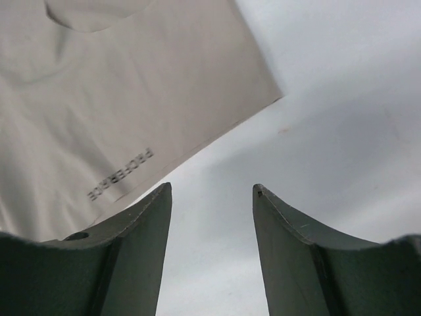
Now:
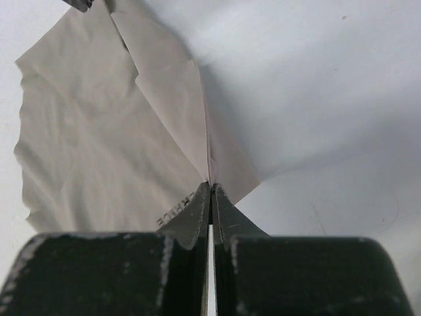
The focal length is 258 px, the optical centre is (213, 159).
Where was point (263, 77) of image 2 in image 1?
out of view
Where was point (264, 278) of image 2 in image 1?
on the gripper
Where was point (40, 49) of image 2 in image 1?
out of view
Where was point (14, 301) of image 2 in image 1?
on the gripper
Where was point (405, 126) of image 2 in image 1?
out of view
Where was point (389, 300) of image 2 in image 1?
on the gripper
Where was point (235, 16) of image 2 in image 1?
out of view
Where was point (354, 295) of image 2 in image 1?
on the gripper
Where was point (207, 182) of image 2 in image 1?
on the gripper
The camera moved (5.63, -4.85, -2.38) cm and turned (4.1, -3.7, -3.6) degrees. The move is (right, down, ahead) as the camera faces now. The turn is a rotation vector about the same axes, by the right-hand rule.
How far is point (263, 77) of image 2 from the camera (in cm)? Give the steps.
Same point in image 1: out of view, so can't triangulate
Depth by eye ≈ 19.8 cm
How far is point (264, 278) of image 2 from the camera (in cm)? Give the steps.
Same point in image 1: it moves with the camera, so can't triangulate
Depth by eye ≈ 3.1 cm
